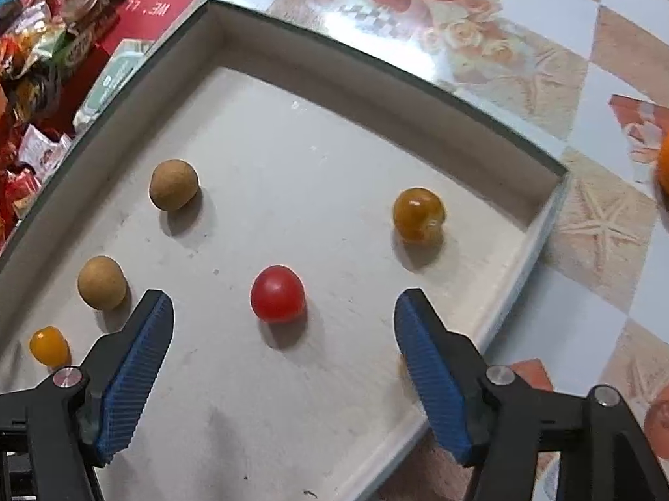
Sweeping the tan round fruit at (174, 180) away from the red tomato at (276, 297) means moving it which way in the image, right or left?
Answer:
left
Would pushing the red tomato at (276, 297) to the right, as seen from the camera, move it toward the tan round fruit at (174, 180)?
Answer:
no
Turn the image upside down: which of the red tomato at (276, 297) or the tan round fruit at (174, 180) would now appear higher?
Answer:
the red tomato
